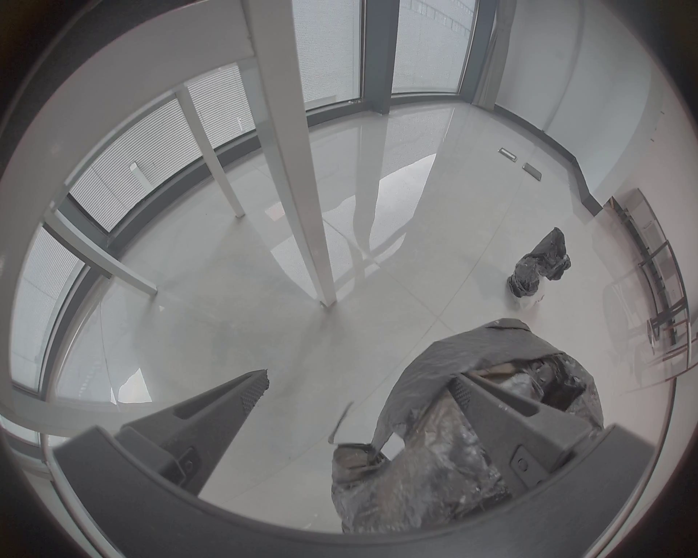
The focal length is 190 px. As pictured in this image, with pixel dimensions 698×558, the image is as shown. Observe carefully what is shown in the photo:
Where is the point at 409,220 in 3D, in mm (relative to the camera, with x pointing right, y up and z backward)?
(159, 155, -466)

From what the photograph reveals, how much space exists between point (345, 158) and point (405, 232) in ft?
1.241

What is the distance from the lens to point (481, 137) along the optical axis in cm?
79.7

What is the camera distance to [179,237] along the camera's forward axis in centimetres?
45.2

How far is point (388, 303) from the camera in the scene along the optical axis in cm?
36.8

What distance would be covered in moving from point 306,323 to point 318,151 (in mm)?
638

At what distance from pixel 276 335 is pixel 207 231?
382 millimetres

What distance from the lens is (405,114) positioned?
863mm

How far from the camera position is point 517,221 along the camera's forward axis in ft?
1.584

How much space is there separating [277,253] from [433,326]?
373 mm

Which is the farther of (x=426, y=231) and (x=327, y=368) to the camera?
(x=426, y=231)

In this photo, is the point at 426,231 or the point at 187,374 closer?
the point at 187,374

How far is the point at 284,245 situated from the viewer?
0.430m

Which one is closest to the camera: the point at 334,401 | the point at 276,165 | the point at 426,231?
the point at 276,165

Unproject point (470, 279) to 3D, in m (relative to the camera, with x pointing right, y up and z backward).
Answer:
(0.285, 0.002, -0.390)

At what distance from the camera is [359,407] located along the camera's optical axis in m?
0.284

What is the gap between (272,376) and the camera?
30.5 cm

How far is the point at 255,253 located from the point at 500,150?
52.08 inches

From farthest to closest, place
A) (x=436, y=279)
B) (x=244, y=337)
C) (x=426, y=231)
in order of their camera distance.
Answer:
(x=426, y=231)
(x=436, y=279)
(x=244, y=337)

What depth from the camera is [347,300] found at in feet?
1.215

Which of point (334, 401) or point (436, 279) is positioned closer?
point (334, 401)

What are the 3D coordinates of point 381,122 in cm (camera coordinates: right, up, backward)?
(17.1, 80.8, -78.0)

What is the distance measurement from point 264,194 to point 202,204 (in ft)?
0.789
